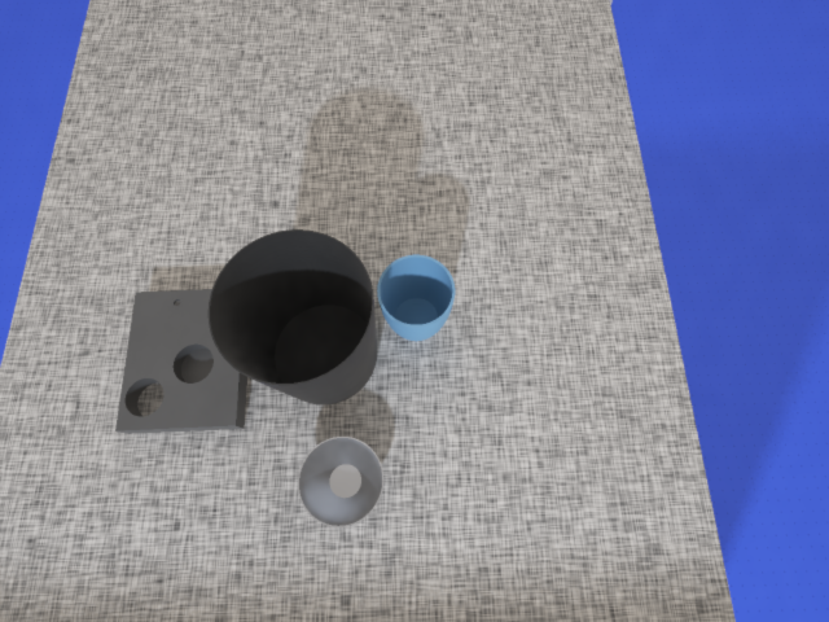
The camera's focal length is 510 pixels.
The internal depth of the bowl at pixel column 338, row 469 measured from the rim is 3 centimeters.
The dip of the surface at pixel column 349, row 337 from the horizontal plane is 0°.
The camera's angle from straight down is 19°.
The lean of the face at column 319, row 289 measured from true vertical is 3°.
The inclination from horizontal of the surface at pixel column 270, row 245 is 87°.
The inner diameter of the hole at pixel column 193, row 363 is 4 centimeters.
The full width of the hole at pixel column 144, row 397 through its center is 4 centimeters.
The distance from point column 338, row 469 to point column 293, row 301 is 19 centimeters.
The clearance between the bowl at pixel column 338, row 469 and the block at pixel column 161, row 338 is 8 centimeters.
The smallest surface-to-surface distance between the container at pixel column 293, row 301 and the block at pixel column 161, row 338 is 3 centimeters.
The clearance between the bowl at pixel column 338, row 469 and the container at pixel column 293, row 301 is 4 centimeters.
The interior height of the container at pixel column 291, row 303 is 16 centimeters.
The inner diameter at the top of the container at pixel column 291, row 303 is 13 centimeters.
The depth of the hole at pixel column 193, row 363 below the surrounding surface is 2 centimeters.
